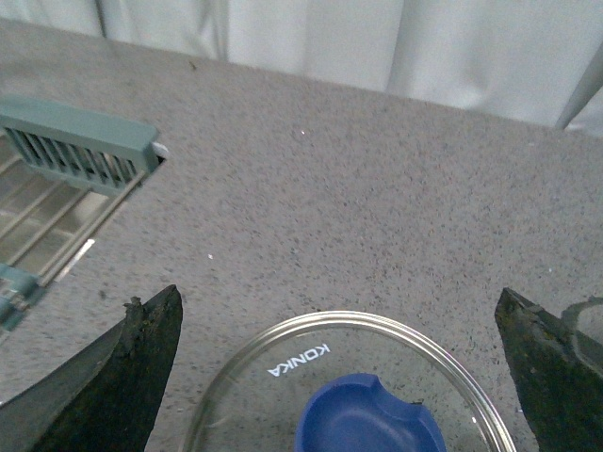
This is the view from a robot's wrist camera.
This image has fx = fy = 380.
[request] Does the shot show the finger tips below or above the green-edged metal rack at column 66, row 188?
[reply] below
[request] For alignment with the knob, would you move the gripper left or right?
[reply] right
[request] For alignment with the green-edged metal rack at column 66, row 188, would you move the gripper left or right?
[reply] left
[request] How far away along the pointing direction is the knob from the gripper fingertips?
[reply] 1.2 centimeters
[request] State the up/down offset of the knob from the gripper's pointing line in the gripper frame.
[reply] down 7.1 centimeters
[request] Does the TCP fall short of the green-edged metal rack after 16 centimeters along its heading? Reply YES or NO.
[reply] YES
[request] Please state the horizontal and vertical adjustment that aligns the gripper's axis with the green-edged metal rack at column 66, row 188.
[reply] left 25.7 centimeters, then down 9.1 centimeters
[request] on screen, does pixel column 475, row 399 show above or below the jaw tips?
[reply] below
